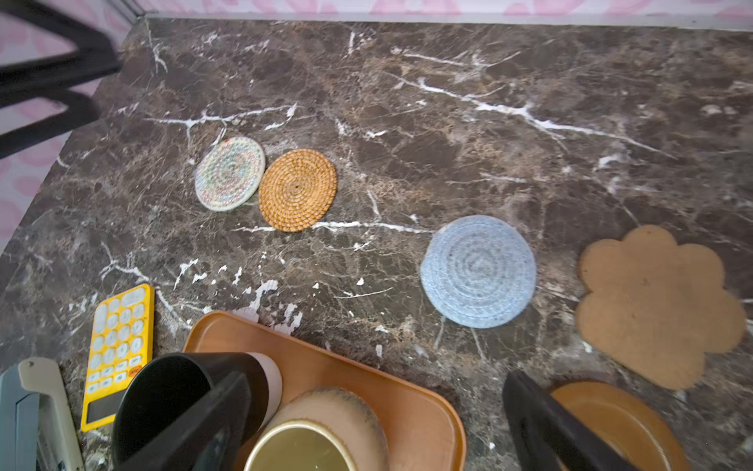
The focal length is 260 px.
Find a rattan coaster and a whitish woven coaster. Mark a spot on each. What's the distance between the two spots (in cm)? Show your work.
Rattan coaster: pixel (299, 182), depth ≈ 33.7 cm
Whitish woven coaster: pixel (231, 169), depth ≈ 36.3 cm
Gap across the image ≈ 10.3 cm
Depth gap = 36.3 - 33.7 = 2.6 cm
Total distance = sqrt(gap across the image^2 + depth gap^2) = sqrt(10.3^2 + 2.6^2) = 10.6 cm
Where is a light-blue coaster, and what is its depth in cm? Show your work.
Pixel: (479, 263)
Edge pixels: (459, 323), (500, 220)
Size in pixels = sqrt((500 - 459)^2 + (323 - 220)^2) = 111 px
True size ≈ 10.6 cm
Depth = focal length * true size / size in pixels = 260 * 10.6 / 111 = 24.8 cm
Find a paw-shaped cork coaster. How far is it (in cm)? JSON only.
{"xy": [657, 313], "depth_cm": 22.3}
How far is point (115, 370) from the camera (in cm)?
30.9
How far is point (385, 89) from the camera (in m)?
0.353
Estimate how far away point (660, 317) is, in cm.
22.2
